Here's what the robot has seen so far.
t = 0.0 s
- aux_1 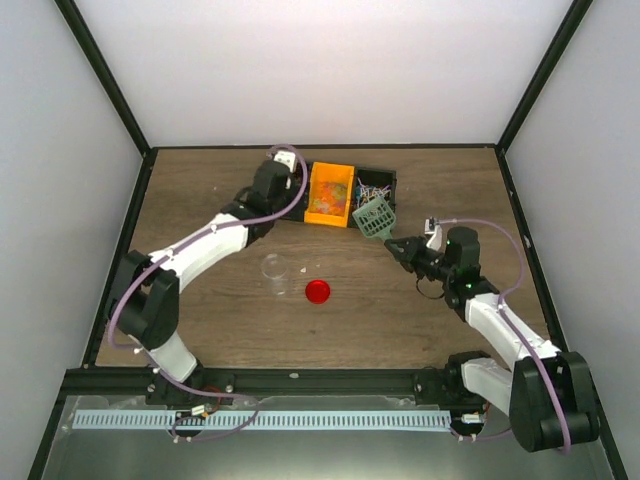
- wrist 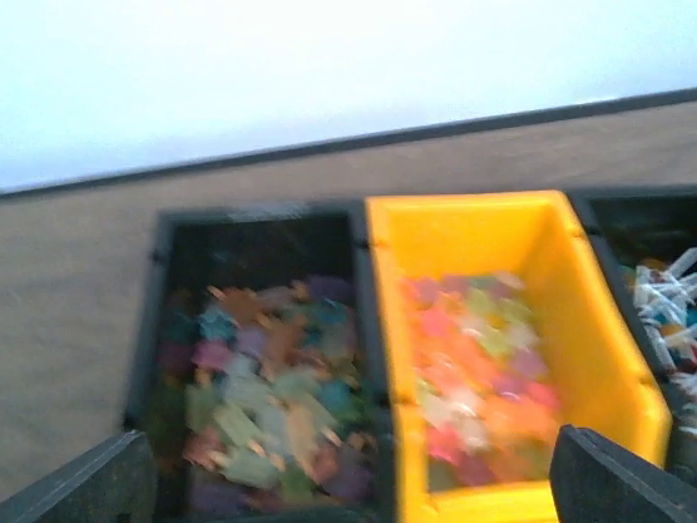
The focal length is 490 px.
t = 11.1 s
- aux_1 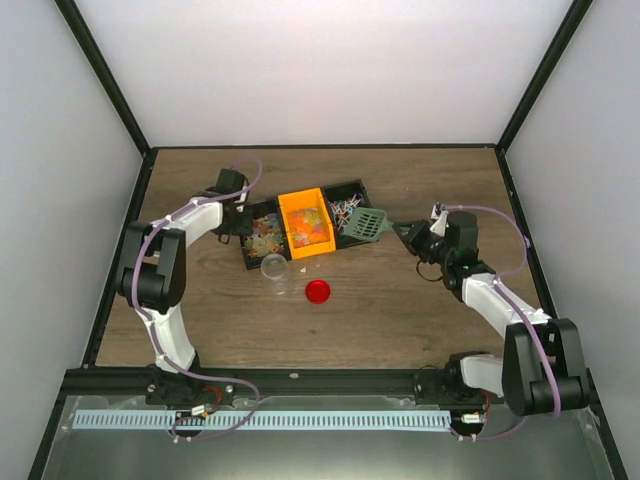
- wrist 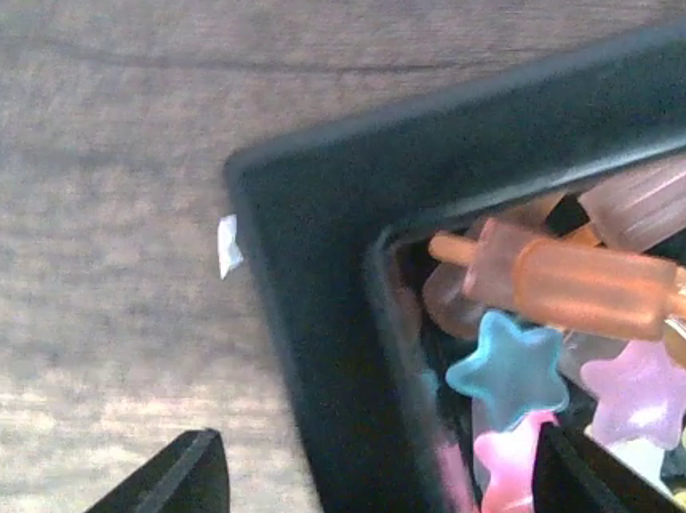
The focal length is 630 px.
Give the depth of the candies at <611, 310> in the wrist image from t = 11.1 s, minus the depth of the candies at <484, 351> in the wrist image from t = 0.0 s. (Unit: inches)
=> -8.0 inches
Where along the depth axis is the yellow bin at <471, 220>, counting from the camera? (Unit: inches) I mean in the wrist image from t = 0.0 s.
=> 11.6 inches
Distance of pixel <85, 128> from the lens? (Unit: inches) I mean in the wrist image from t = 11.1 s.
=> 5.1 inches
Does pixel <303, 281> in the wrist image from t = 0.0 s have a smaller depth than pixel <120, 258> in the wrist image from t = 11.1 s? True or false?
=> false
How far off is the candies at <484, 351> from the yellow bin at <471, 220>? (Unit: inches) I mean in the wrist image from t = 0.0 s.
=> 3.3 inches
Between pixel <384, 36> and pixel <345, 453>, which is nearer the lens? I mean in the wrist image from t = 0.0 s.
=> pixel <345, 453>
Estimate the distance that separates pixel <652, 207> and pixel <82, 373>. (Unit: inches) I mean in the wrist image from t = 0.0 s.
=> 14.6 inches
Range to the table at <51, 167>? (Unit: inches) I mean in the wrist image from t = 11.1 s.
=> 5.1 inches
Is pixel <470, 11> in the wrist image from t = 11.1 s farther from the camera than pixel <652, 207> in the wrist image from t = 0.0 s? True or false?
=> false
